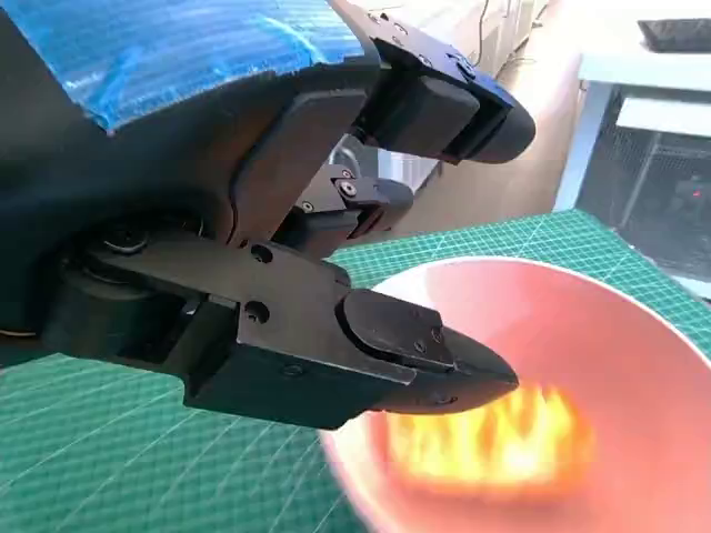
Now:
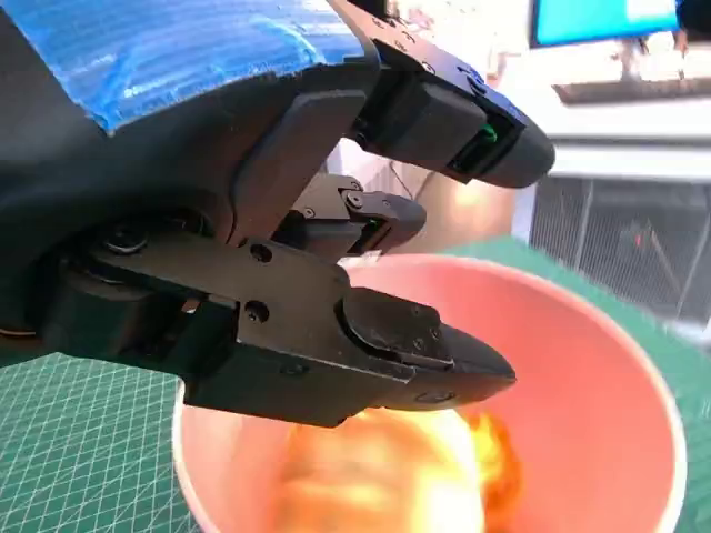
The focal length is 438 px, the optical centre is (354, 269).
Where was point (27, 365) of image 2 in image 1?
hidden
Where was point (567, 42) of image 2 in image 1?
out of view
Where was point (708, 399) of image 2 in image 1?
out of view
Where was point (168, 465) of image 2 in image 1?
hidden
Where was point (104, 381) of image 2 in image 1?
hidden
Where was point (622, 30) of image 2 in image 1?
out of view
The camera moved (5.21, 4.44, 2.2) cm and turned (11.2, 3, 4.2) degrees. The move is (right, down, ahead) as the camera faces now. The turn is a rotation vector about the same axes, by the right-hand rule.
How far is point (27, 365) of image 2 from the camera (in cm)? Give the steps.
Same point in image 1: hidden, so can't triangulate
Estimated depth ≈ 35.6 cm
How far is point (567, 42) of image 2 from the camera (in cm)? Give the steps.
Same point in image 1: out of view, so can't triangulate
Estimated depth ≈ 86.1 cm
